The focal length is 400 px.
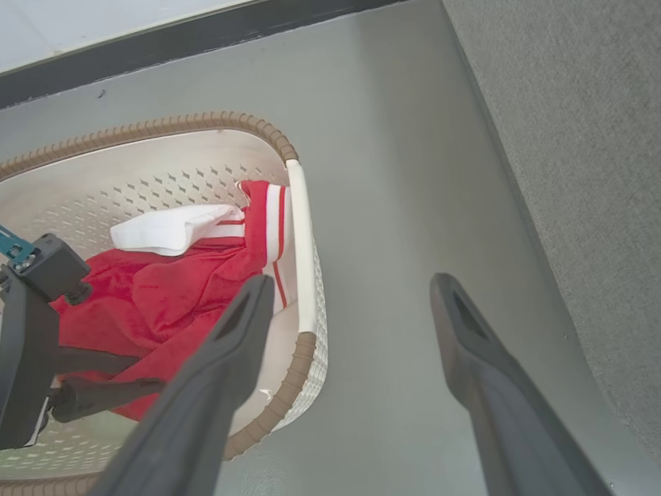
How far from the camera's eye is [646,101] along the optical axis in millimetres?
132

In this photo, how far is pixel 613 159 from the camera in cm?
15.4

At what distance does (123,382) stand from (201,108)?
351 mm

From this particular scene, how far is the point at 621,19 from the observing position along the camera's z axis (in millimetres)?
138

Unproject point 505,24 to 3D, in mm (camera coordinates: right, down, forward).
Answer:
(105, -135, 234)

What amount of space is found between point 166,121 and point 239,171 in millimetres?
61

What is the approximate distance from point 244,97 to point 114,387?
1.210ft

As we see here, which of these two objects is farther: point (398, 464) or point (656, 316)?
point (398, 464)

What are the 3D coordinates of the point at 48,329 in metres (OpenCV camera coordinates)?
(-0.164, 0.048, 0.238)

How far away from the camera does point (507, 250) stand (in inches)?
14.00

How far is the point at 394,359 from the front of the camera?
0.342 meters

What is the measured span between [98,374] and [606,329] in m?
0.336

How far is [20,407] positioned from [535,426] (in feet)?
0.859

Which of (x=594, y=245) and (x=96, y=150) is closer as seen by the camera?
(x=594, y=245)

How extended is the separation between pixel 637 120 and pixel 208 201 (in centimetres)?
31.4

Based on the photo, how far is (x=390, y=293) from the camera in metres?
0.368

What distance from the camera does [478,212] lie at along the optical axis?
378 millimetres

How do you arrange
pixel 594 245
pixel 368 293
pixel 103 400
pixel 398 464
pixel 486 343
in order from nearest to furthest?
pixel 486 343, pixel 594 245, pixel 103 400, pixel 398 464, pixel 368 293

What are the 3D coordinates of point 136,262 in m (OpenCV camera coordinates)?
(-0.172, 0.014, 0.365)

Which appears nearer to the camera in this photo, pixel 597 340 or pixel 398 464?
pixel 597 340

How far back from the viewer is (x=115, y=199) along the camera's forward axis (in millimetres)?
355

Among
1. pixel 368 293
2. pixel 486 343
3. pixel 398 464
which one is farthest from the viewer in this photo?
pixel 368 293

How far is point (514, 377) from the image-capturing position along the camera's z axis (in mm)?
71
